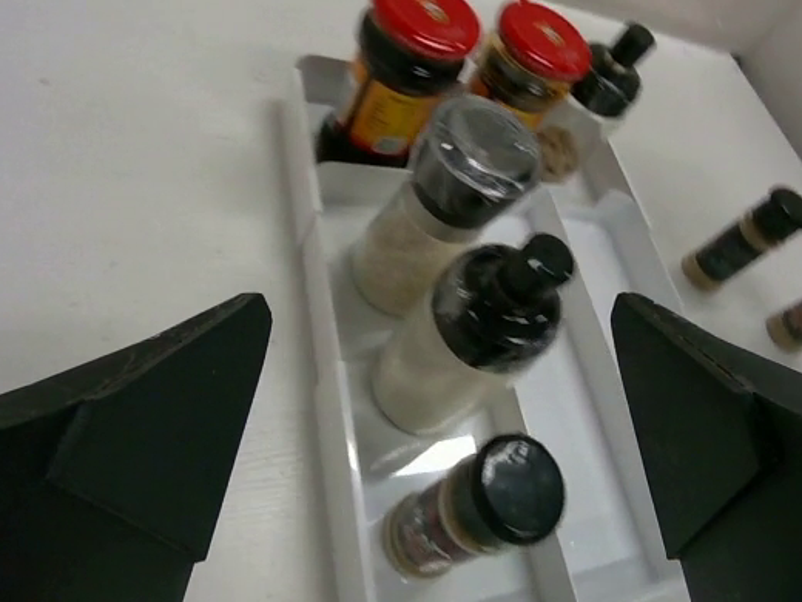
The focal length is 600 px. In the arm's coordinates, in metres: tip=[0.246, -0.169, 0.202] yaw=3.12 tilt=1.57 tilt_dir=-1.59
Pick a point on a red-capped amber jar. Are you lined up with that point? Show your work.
Red-capped amber jar: pixel (418, 30)
Spot straight below the gripper: (268, 507)
Offset right in the image ~ 0.006 m
Offset up in the image ~ 0.202 m
Image right, in the arm's axes = (cos(yaw), sin(yaw)) = (cos(3.12), sin(3.12)) = (-1.000, 0.022)
Image up, in the arm's axes = (-sin(yaw), cos(yaw)) = (-0.022, -1.000)
Move = offset right * image right + offset up * image up = 0.006 * (-1.000, 0.022) + 0.202 * (-0.022, -1.000) = (-0.010, -0.202) m
Target = tip + move = (0.246, -0.169) + (-0.010, -0.202) = (0.236, -0.371) m
Distance to move = sqrt((-0.010)**2 + (-0.202)**2) = 0.202 m
Lined up (within 0.02 m)? 0.202 >= 0.02, so no
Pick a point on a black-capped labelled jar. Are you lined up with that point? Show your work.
Black-capped labelled jar: pixel (782, 215)
Spot straight below the gripper: (268, 507)
Offset right in the image ~ 0.317 m
Offset up in the image ~ 0.219 m
Image right, in the arm's axes = (cos(yaw), sin(yaw)) = (cos(3.12), sin(3.12)) = (-1.000, 0.022)
Image up, in the arm's axes = (-sin(yaw), cos(yaw)) = (-0.022, -1.000)
Move = offset right * image right + offset up * image up = 0.317 * (-1.000, 0.022) + 0.219 * (-0.022, -1.000) = (-0.322, -0.212) m
Target = tip + move = (0.246, -0.169) + (-0.322, -0.212) = (-0.076, -0.381) m
Distance to move = sqrt((-0.322)**2 + (-0.212)**2) = 0.386 m
Lined up (within 0.02 m)? 0.386 >= 0.02, so no
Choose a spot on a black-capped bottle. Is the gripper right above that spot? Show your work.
Black-capped bottle: pixel (488, 320)
Spot straight below the gripper: (268, 507)
Offset right in the image ~ 0.058 m
Offset up in the image ~ 0.055 m
Image right, in the arm's axes = (cos(yaw), sin(yaw)) = (cos(3.12), sin(3.12)) = (-1.000, 0.022)
Image up, in the arm's axes = (-sin(yaw), cos(yaw)) = (-0.022, -1.000)
Move = offset right * image right + offset up * image up = 0.058 * (-1.000, 0.022) + 0.055 * (-0.022, -1.000) = (-0.059, -0.054) m
Target = tip + move = (0.246, -0.169) + (-0.059, -0.054) = (0.187, -0.223) m
Distance to move = sqrt((-0.059)**2 + (-0.054)**2) = 0.080 m
Lined up (within 0.02 m)? 0.080 >= 0.02, so no
